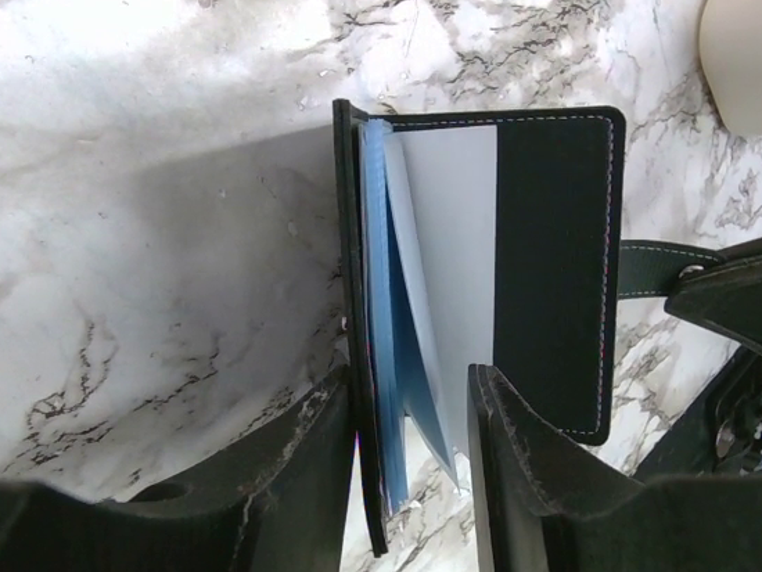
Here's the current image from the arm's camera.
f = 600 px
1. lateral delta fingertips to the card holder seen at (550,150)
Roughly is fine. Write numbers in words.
Right four centimetres
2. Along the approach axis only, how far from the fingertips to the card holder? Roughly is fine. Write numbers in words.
Five centimetres
